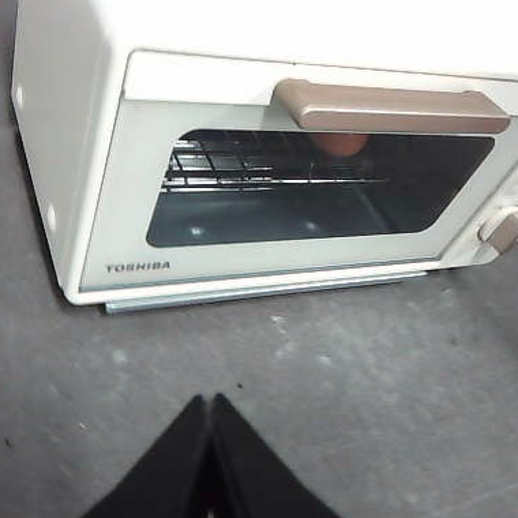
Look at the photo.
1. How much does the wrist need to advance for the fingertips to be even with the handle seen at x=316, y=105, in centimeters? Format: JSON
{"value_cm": 18.9}
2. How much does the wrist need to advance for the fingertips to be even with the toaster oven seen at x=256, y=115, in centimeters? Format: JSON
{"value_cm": 21.1}
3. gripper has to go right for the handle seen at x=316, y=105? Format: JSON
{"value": true}
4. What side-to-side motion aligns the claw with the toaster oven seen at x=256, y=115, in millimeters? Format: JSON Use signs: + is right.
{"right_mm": 22}
